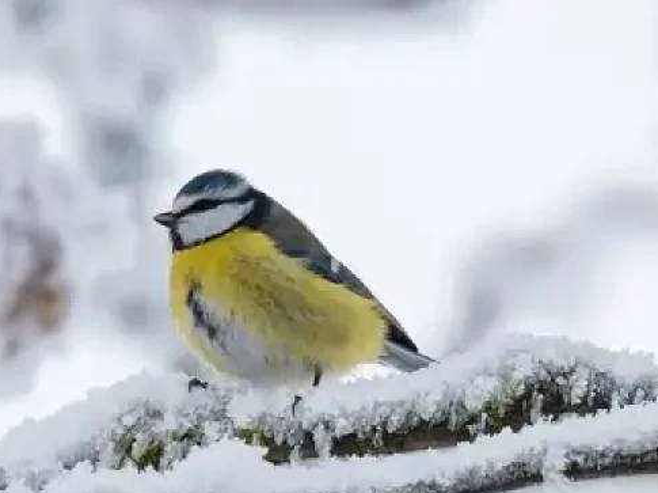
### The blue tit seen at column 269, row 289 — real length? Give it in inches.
4.1

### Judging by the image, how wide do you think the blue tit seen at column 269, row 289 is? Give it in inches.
2.3

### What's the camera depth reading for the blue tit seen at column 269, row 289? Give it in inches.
32.9

